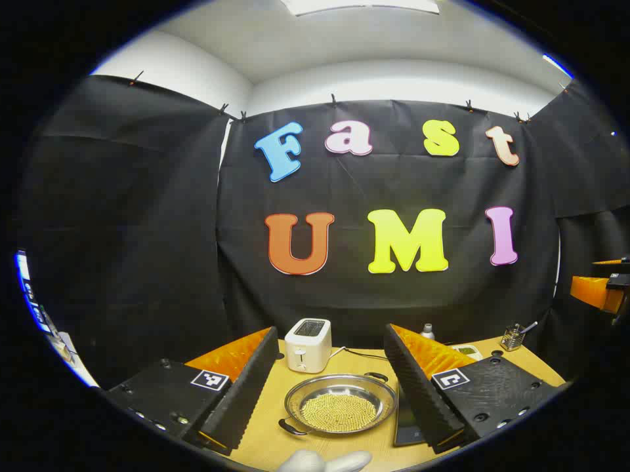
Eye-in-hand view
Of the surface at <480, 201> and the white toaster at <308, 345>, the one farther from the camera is the surface at <480, 201>.
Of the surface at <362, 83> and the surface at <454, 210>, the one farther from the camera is the surface at <362, 83>.
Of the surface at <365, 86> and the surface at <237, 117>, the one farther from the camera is the surface at <237, 117>.
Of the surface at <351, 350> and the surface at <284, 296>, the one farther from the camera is the surface at <284, 296>.
